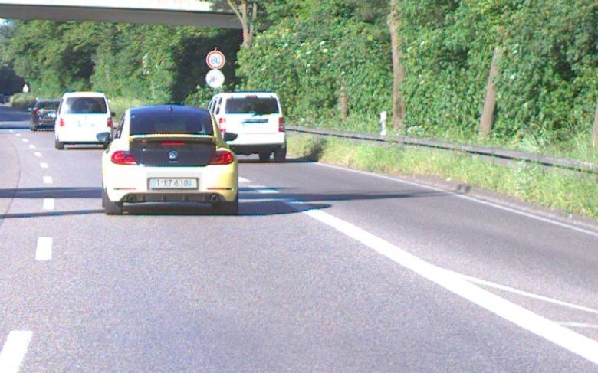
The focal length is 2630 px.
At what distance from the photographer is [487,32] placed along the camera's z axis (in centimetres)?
6219

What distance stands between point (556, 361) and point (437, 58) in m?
50.2

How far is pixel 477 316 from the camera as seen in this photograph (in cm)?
1904

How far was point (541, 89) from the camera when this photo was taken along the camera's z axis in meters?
55.7

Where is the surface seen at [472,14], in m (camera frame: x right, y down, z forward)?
(4.18, -4.12, 63.30)

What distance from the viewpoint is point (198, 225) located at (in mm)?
31377

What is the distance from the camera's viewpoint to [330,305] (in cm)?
1963

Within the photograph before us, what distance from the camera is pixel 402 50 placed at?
7536 centimetres

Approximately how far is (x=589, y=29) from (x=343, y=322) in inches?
1379

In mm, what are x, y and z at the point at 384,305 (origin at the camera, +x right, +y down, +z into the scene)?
(636, 884, 19628)

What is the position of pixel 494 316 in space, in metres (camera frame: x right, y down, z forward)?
(1.41, 0.94, 19.04)

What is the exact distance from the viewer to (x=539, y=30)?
55.6 meters

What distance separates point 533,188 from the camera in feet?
135

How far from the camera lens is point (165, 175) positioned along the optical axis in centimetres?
3361
